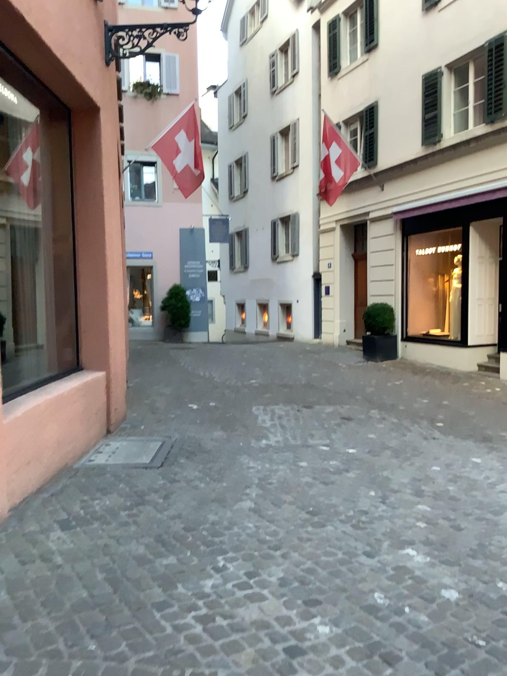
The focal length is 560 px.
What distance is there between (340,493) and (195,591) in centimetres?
171

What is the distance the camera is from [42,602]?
241 cm

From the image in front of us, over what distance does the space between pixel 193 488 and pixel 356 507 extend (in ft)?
3.75

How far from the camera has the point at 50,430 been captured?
13.6 ft

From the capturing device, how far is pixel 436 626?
239 centimetres

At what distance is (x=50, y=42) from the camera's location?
427 centimetres

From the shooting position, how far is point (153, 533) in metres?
3.19

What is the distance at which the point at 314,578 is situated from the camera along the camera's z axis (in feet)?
9.04

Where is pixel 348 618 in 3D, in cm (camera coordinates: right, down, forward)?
(41, 123, 242)

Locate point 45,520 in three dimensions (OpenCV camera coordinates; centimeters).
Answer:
(-123, 112, 332)

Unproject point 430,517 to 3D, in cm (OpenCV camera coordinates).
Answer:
(117, 123, 371)

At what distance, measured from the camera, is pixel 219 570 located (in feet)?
9.13

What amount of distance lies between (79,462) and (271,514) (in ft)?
6.09

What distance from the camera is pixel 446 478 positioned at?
15.2 feet

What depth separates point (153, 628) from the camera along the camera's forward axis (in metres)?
2.25
